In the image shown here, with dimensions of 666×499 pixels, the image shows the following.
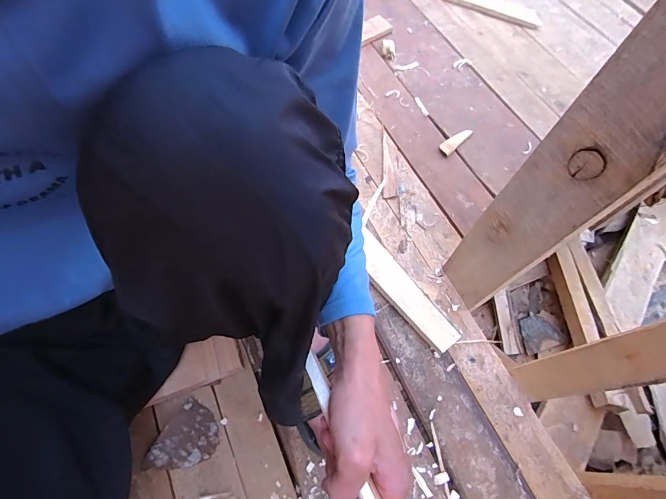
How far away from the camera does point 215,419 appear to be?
0.533m

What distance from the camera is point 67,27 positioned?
0.159 metres

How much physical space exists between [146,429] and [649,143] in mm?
659

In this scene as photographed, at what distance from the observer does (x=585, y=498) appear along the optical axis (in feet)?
1.660

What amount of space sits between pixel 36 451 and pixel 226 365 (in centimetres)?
22.8

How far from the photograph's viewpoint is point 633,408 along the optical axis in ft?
2.572

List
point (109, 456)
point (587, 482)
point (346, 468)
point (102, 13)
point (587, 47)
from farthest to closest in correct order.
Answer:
1. point (587, 47)
2. point (587, 482)
3. point (109, 456)
4. point (346, 468)
5. point (102, 13)

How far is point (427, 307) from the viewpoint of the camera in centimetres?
58.2

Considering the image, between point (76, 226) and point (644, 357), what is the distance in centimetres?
52.4

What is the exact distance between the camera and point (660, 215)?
112.7cm

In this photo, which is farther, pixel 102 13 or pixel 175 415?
pixel 175 415

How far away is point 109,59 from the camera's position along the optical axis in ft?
0.568

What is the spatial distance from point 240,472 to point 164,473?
0.103 m

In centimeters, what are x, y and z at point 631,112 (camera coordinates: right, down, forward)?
(23.8, -10.9, 28.9)

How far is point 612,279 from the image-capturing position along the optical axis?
1.011 meters

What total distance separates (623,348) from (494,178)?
1.526ft

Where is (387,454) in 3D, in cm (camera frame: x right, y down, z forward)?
(4.0, 15.3, 27.2)

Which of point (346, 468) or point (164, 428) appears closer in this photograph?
point (346, 468)

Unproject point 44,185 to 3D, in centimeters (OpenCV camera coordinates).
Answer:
(-18.6, -4.1, 23.5)

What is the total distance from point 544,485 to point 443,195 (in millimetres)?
500

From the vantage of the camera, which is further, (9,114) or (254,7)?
(254,7)

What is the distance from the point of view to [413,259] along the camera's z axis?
672mm

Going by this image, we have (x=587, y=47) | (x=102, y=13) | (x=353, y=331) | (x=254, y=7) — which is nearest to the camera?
(x=102, y=13)
